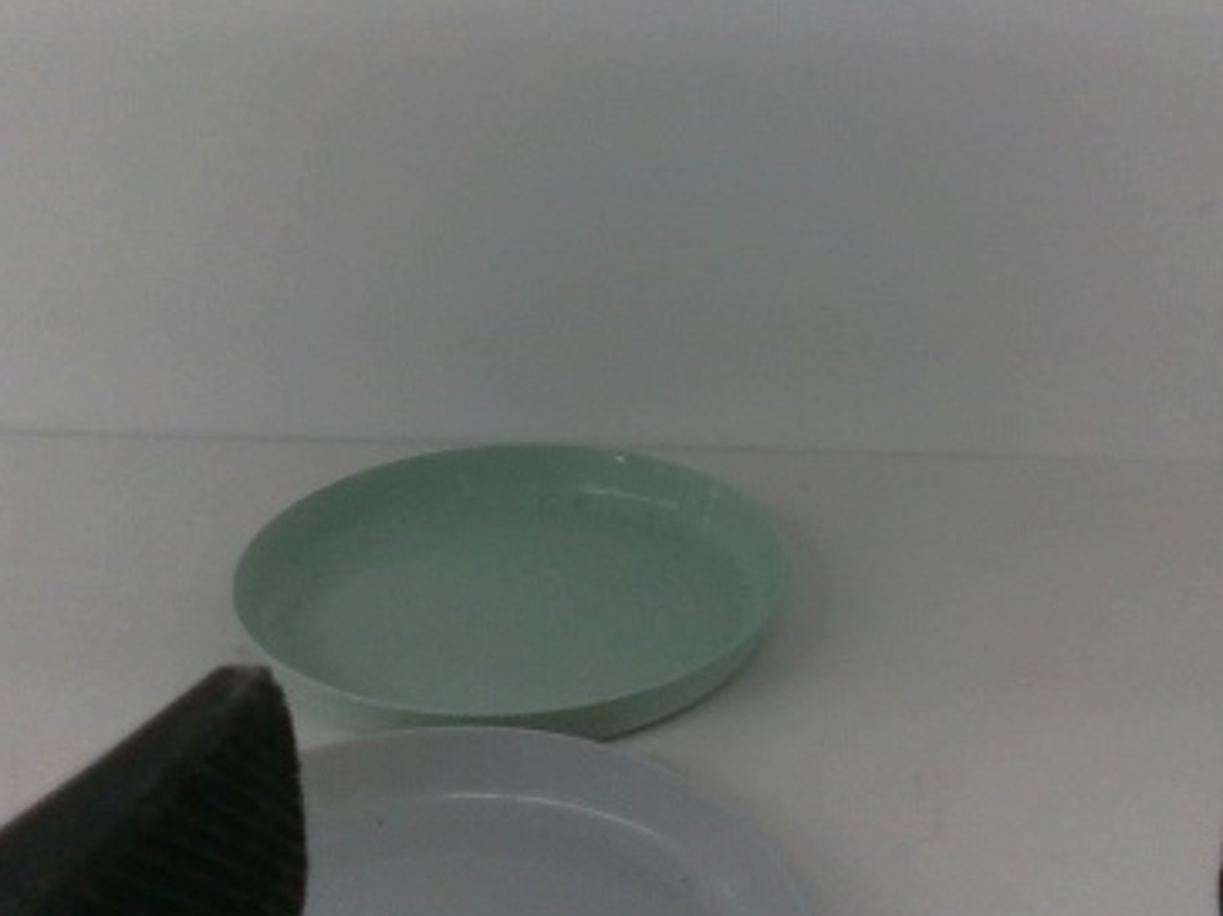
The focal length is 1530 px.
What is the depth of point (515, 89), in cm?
60.7
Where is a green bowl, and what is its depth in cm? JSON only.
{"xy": [508, 589], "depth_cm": 54.3}
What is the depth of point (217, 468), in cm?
61.7
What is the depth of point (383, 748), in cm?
43.7
